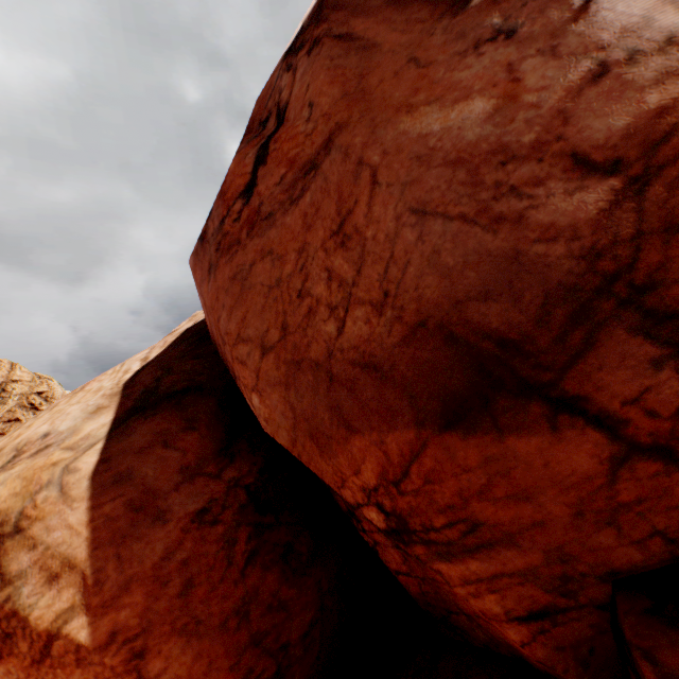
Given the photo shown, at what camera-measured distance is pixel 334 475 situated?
220 inches

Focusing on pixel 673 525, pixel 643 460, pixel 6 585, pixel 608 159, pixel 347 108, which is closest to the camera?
pixel 608 159

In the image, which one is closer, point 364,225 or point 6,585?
point 364,225

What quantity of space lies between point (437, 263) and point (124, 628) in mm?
8021

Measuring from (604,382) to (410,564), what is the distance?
5544 millimetres

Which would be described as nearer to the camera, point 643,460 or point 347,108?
point 643,460

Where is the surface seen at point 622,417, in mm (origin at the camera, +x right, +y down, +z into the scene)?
(2747, 758, 3299)

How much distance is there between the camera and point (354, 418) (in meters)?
4.97

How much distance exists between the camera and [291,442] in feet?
19.8

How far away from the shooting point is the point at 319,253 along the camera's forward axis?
18.0 ft

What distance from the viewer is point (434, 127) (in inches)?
165

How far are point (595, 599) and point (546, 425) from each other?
2.70 m

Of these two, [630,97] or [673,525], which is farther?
[673,525]

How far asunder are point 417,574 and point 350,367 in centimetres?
490

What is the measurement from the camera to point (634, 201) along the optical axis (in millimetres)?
2957

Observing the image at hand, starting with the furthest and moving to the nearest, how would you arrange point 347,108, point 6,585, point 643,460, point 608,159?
point 6,585
point 347,108
point 643,460
point 608,159

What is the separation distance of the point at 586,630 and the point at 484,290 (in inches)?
184

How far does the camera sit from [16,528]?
6.38 meters

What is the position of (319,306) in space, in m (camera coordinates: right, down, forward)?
(-0.31, -0.53, 5.43)

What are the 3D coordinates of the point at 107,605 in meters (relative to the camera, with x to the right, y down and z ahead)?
(-4.15, 4.76, 6.08)

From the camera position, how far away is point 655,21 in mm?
3260

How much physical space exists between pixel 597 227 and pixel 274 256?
182 inches

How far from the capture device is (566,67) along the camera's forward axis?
3.50 meters
